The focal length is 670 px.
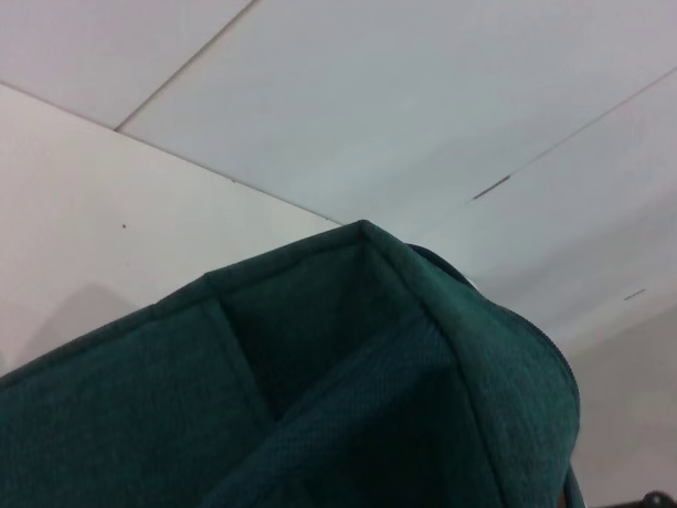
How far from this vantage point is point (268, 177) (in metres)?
0.548

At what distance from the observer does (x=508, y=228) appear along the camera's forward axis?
80.8 cm

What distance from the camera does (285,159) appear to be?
534mm

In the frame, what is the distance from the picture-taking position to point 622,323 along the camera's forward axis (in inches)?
58.72

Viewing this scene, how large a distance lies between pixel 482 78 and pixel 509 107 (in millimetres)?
62

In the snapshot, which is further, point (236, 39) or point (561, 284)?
point (561, 284)

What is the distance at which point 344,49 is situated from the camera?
0.448m

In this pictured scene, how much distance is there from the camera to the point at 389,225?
696 millimetres

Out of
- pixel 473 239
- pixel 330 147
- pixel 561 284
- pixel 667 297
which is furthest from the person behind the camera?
pixel 667 297

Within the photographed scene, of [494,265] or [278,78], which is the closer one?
[278,78]

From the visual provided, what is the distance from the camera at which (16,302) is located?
31.6cm

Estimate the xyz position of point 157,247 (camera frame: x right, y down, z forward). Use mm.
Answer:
(-113, -4, 422)

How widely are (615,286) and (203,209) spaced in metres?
0.937

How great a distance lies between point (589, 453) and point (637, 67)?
4.113 ft

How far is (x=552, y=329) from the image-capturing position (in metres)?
1.323

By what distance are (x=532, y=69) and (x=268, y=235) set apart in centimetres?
24.9

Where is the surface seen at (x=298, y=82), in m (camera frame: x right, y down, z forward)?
(-0.027, -0.117, 0.460)

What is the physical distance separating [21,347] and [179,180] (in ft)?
0.651

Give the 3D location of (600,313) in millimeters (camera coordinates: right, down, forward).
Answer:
(515, 117, 1336)

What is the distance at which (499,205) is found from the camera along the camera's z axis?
2.436 feet

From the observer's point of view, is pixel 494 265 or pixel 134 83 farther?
pixel 494 265

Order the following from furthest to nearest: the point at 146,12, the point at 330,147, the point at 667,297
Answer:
the point at 667,297
the point at 330,147
the point at 146,12

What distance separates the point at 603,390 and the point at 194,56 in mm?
1485
